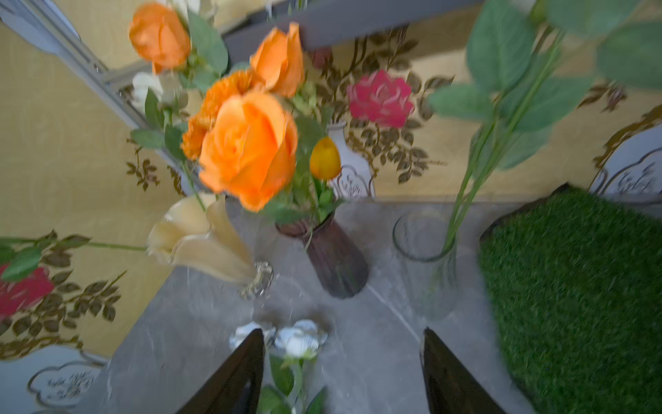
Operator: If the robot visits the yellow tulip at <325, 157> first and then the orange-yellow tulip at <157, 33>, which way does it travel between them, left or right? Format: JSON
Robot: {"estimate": "left"}
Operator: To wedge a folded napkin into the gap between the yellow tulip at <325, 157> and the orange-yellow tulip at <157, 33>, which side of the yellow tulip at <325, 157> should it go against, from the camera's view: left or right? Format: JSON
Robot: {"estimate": "left"}
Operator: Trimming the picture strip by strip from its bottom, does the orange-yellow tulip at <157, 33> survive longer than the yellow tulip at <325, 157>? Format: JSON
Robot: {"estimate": "yes"}
